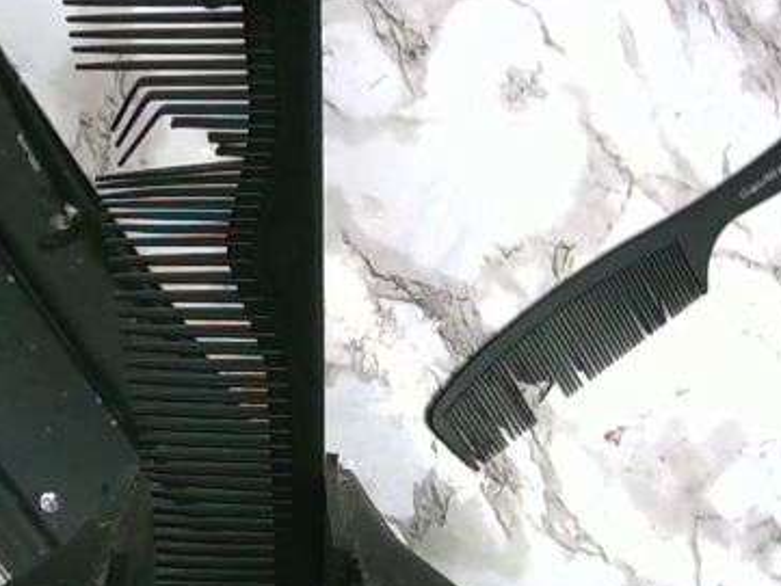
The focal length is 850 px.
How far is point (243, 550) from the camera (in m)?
0.138
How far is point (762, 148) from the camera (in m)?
0.309
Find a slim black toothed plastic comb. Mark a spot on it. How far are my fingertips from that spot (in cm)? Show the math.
Where the fingertips would meet: at (245, 489), depth ≈ 14.9 cm
Slim black toothed plastic comb: at (600, 316), depth ≈ 30.7 cm
Forward = object depth - fingertip depth = 30.7 - 14.9 = 15.8 cm
Right of the fingertips ≈ 12.2 cm
Down from the fingertips ≈ -4.1 cm
Straight-line distance = √(forward² + right² + down²) = √(15.8² + 12.2² + (-4.1)²) = 20.4 cm
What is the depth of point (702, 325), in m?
0.315
